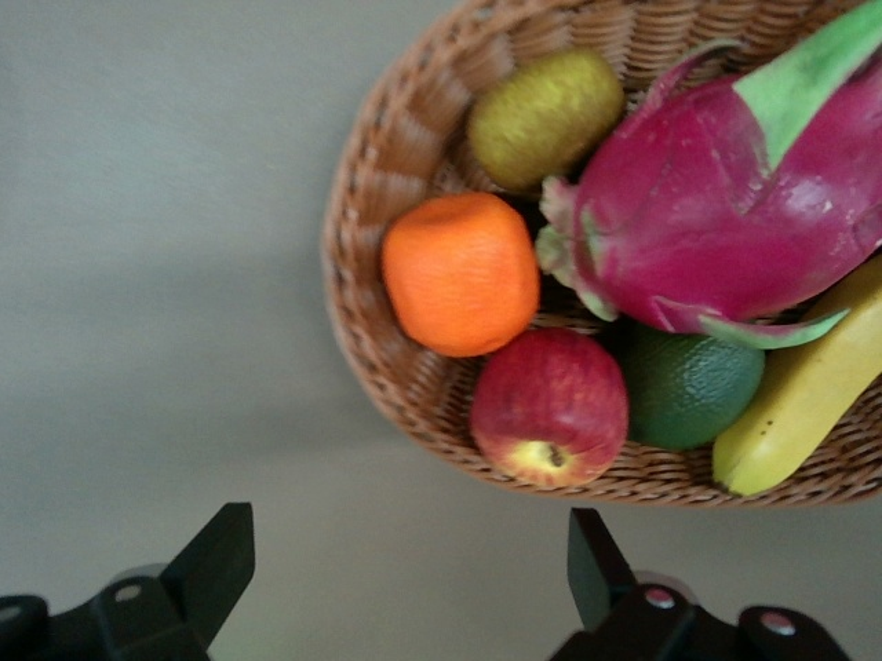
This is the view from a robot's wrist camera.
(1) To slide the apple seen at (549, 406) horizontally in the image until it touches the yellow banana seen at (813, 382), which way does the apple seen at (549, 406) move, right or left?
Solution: Right
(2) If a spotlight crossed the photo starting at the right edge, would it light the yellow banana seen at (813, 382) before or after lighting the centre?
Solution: Before
